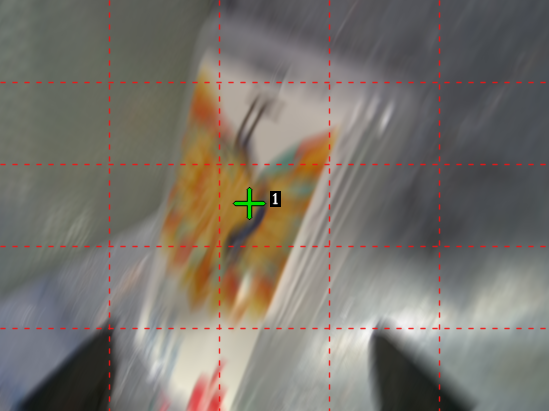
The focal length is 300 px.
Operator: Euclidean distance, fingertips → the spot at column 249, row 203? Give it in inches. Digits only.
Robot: 1.9
